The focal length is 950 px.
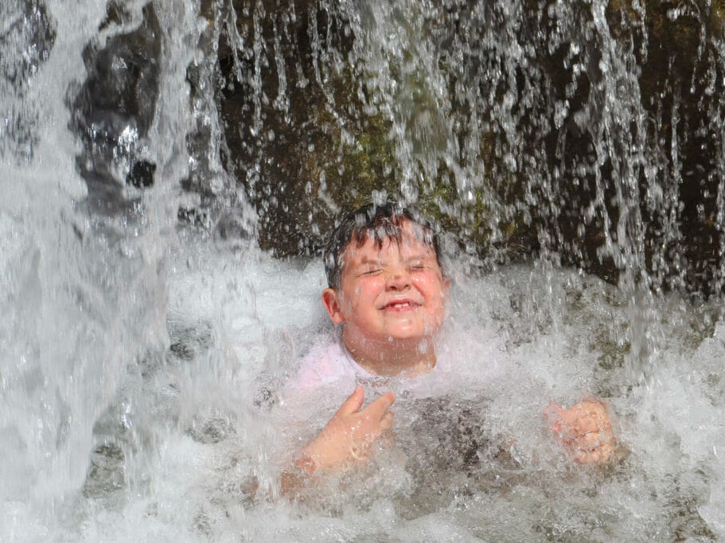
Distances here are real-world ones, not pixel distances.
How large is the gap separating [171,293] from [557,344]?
159 centimetres

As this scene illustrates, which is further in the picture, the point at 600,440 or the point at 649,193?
the point at 649,193

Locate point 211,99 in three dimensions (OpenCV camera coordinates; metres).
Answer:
(-0.60, -0.69, 3.81)

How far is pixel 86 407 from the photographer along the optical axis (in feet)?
10.6

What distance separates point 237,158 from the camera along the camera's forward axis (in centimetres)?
393

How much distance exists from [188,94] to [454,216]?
1.20 m

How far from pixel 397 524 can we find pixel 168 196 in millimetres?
1961

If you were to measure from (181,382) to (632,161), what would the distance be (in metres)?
1.89

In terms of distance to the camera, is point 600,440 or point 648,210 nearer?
point 600,440

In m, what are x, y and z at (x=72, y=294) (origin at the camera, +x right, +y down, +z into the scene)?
(-1.13, 0.09, 3.70)

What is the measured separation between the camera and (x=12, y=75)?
11.8ft

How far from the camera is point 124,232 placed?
390 centimetres

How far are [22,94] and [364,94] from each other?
1335 mm

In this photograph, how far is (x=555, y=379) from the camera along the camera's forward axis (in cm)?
334

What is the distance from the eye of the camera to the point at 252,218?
159 inches

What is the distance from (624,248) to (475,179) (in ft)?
2.20

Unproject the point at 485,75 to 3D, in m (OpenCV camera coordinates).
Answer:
(0.49, -0.78, 3.77)

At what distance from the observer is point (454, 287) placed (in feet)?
12.9

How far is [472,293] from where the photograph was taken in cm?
395

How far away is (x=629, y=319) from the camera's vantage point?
3762mm
